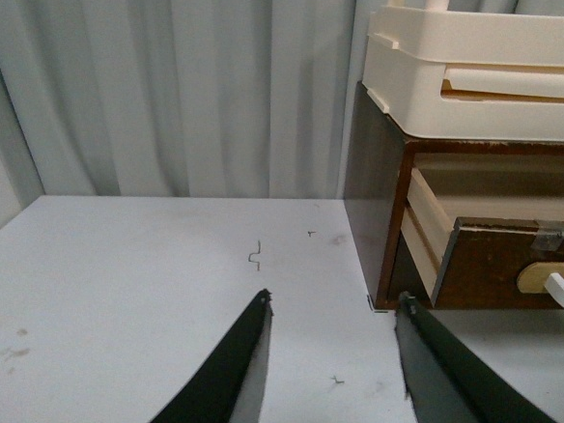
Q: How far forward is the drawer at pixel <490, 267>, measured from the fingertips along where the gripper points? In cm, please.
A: 13.9 cm
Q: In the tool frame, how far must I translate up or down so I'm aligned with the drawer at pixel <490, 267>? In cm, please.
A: Down 10.0 cm
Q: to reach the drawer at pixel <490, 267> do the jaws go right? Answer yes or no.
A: Yes
